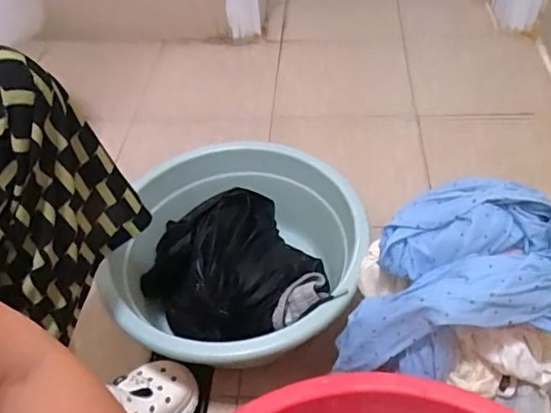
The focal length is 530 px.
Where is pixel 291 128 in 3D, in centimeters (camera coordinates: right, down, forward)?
(3.6, -18.2, 123.5)

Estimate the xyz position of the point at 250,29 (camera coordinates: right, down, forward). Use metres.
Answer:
(-0.066, -0.470, 1.403)

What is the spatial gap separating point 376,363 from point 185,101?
0.834 meters

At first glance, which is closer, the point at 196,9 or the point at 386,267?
the point at 386,267

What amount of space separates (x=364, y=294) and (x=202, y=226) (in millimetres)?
260

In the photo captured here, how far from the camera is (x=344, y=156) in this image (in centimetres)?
117.3

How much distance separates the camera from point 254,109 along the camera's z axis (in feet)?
3.910

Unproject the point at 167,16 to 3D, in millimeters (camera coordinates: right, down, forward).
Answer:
(-312, -549, 1523)

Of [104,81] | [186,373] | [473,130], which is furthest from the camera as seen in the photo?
[104,81]

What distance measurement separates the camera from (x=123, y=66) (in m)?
1.359

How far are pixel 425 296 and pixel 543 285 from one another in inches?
4.82

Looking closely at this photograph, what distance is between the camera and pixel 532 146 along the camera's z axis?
1125 millimetres

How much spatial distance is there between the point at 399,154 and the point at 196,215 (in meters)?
0.492

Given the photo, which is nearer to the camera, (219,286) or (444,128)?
(219,286)

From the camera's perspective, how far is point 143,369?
2.431 feet

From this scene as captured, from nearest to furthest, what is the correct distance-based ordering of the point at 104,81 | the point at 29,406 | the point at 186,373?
the point at 29,406 < the point at 186,373 < the point at 104,81

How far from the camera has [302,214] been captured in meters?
0.904

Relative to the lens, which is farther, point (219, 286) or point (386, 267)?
point (219, 286)

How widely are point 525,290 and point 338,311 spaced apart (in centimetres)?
22.0

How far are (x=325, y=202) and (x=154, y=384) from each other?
0.376 meters

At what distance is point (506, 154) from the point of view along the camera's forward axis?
113.7cm

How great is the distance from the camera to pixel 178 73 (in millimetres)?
1264

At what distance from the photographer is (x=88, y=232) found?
62.6cm
